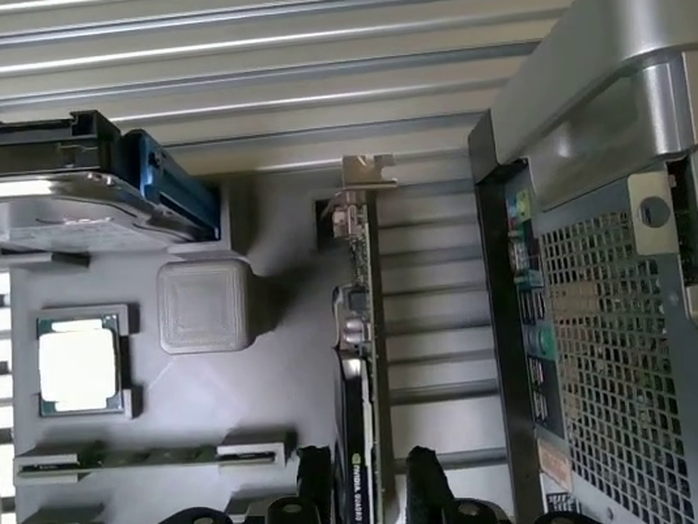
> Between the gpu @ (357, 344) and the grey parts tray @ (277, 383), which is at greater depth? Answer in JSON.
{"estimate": "grey parts tray"}
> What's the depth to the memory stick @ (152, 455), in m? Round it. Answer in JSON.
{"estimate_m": 0.28}
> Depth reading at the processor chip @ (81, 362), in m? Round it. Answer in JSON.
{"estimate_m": 0.28}
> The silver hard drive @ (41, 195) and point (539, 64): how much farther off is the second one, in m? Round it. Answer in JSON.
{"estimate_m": 0.04}
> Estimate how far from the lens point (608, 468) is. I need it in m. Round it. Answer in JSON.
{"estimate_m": 0.21}
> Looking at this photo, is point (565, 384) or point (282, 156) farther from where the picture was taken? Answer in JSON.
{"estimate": "point (282, 156)"}
